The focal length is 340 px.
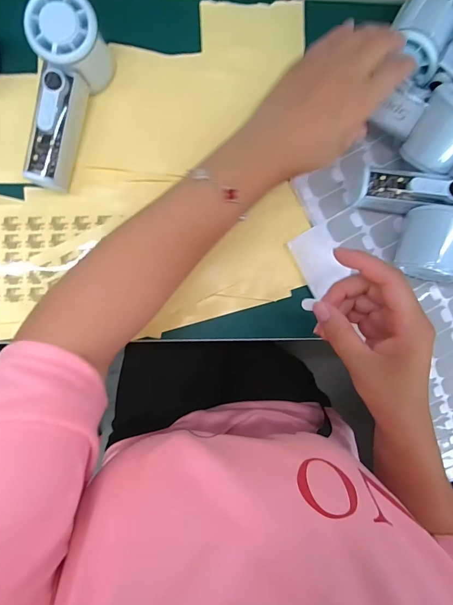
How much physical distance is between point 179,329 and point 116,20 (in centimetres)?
30.5

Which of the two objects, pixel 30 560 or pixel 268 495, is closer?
pixel 30 560

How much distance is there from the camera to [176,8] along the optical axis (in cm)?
35.9

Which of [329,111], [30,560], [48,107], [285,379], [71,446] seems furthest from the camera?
[285,379]

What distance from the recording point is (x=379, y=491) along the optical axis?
23.5 cm

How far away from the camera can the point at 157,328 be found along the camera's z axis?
0.34 meters

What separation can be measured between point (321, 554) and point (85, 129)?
40.3 cm

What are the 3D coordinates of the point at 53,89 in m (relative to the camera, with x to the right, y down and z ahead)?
(-0.149, -0.183, 0.310)

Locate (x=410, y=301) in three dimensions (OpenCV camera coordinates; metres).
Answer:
(0.124, 0.001, 0.227)

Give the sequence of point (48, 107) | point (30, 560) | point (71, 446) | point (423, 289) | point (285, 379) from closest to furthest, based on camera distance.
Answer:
point (30, 560)
point (71, 446)
point (48, 107)
point (423, 289)
point (285, 379)

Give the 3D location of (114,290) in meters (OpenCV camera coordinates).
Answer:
(-0.081, -0.008, 0.252)

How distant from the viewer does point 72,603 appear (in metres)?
0.17

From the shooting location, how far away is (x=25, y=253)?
337 millimetres

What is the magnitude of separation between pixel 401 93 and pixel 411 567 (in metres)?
0.36

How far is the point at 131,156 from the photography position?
36.1 cm

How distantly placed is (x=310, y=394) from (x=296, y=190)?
305 mm

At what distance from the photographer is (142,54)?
0.35 meters

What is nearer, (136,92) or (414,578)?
(414,578)

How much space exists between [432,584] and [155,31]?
1.621 ft

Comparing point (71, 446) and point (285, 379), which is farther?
point (285, 379)

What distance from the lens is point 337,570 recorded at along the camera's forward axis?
18.7 cm

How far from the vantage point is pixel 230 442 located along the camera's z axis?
0.27 metres

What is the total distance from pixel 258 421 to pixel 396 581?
237 millimetres
